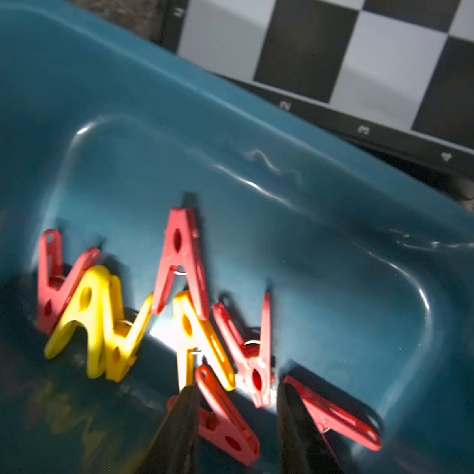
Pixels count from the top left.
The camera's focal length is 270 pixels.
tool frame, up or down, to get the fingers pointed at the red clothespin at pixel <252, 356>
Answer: Down
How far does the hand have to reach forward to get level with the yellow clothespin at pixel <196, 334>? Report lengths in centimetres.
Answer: Around 4.5 centimetres
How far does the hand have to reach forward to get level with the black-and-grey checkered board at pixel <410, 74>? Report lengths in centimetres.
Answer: Around 5.2 centimetres
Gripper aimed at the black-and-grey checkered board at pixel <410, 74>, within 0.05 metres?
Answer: No
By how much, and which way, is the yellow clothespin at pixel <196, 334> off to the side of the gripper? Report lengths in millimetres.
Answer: Left 21 millimetres
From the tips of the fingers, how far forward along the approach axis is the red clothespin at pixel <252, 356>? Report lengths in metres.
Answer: Around 0.042 metres
